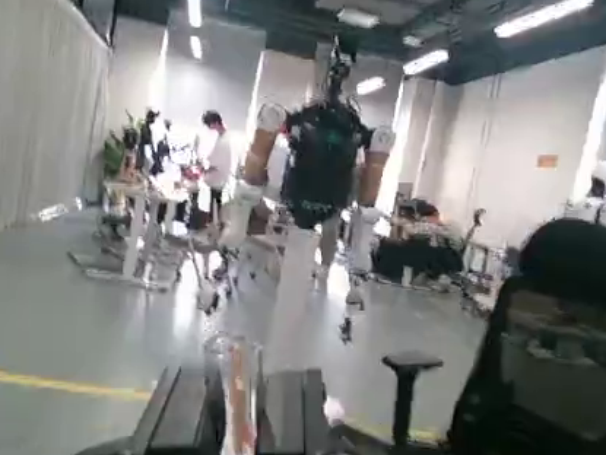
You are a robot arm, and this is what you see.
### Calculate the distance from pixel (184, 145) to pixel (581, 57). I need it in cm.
Roughly 462 cm in a straight line.

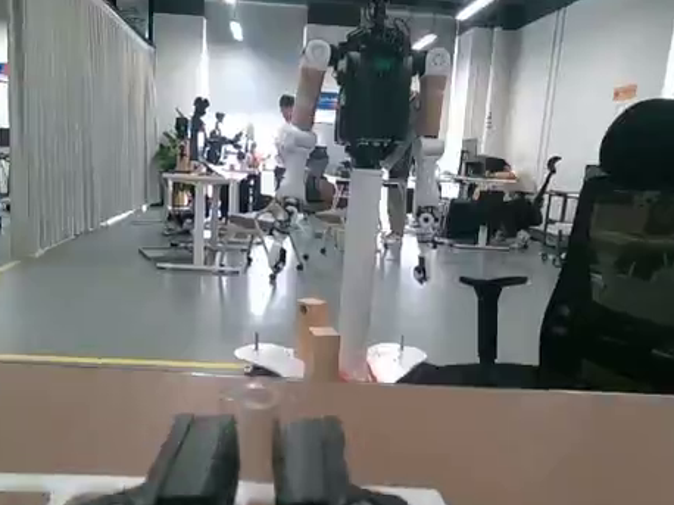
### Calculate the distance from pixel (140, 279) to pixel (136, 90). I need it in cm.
Roughly 389 cm in a straight line.

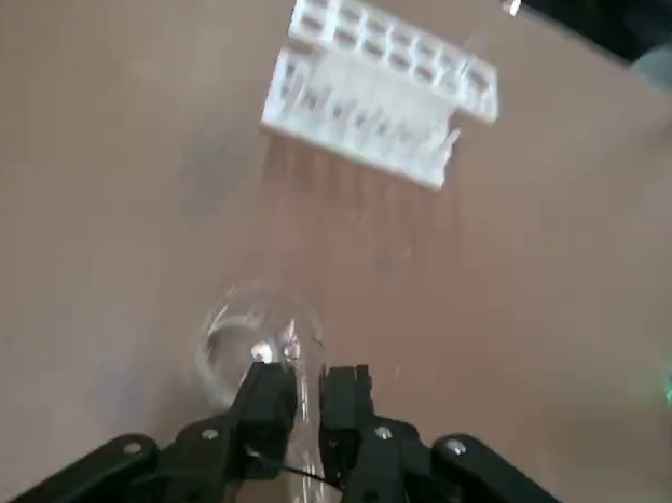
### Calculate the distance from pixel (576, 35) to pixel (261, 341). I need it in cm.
Roughly 157 cm in a straight line.

